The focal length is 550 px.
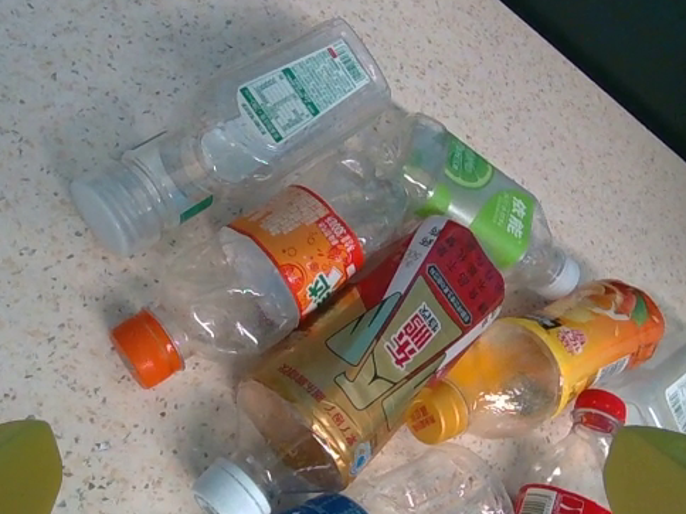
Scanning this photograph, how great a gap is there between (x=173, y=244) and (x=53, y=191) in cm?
5.9

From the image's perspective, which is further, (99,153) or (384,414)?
(99,153)

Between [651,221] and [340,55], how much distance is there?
39.9cm

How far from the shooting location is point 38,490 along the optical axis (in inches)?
3.44

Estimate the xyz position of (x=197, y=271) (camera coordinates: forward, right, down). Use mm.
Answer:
(236, -63, 6)

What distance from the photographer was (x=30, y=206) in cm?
23.7

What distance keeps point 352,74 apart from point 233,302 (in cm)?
13.2

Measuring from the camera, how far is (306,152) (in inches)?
10.36

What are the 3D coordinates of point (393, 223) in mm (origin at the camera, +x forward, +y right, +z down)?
(271, 24, -17)

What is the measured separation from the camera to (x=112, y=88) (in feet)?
0.893

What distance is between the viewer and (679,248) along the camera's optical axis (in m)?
0.552

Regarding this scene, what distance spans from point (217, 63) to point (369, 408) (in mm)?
209

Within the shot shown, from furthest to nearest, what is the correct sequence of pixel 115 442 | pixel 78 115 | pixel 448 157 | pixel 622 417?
pixel 622 417 → pixel 448 157 → pixel 78 115 → pixel 115 442

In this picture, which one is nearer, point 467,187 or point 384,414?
point 384,414

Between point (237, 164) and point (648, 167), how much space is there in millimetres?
479

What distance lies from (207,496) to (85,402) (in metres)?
0.067

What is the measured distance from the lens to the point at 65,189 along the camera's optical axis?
0.812 feet

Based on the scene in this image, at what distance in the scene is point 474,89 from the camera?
0.437m

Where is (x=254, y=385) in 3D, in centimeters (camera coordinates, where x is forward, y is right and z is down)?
(23.3, -3.8, 5.4)

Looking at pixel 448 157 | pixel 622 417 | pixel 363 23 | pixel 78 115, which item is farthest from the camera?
pixel 363 23

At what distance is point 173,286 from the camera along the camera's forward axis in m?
0.235

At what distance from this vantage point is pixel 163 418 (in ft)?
0.805

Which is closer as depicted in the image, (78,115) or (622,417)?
(78,115)
